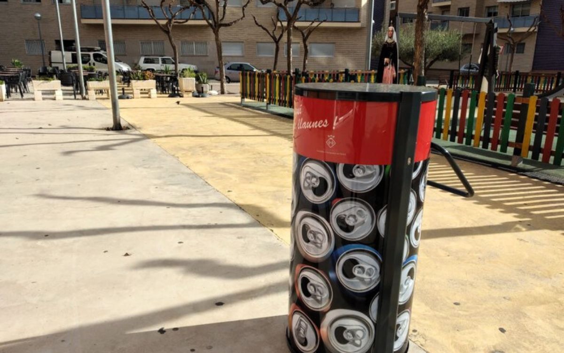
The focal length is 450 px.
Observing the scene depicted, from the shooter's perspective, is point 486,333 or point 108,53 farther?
point 108,53

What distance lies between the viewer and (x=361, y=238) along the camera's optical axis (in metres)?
2.07

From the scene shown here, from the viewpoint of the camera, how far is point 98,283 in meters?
3.23

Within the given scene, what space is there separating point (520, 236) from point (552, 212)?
3.45 ft

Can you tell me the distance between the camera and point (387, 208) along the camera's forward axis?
6.64 feet

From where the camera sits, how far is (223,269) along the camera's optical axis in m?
3.44

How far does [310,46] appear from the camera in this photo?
1608 inches

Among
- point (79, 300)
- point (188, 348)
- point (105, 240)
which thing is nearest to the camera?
point (188, 348)

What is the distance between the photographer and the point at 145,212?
15.4ft

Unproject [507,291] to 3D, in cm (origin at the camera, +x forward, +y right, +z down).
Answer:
(324, 163, 83)

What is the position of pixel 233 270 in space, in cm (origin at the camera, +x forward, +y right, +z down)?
(343, -37, 72)

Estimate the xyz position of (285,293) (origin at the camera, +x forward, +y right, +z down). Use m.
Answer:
(3.12, 0.02, 0.82)

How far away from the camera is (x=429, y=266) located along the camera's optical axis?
11.8 feet

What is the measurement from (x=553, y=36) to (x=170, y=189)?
45923mm

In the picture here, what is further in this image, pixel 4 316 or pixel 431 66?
pixel 431 66

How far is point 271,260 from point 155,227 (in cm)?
133

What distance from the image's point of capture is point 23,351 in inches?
97.7

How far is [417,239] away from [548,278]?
1820 millimetres

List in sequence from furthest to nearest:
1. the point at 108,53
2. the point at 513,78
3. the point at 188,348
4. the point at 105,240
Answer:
the point at 513,78, the point at 108,53, the point at 105,240, the point at 188,348

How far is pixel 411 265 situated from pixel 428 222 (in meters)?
2.43

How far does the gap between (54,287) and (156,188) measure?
2468mm

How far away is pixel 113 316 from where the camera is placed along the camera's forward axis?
282cm

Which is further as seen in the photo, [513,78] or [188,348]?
[513,78]
